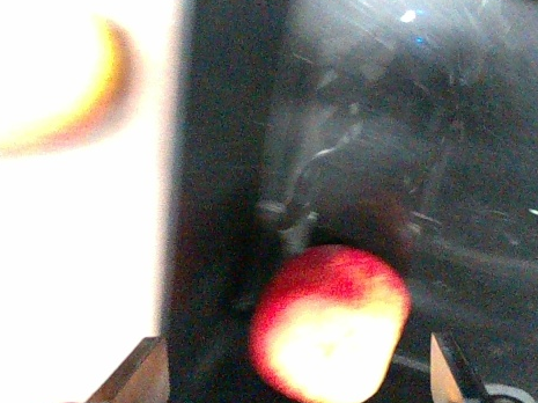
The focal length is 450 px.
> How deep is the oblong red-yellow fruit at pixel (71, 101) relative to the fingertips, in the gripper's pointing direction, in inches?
1.8
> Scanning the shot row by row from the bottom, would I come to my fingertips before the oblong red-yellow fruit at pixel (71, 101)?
yes
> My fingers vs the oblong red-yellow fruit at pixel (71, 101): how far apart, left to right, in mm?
left 107
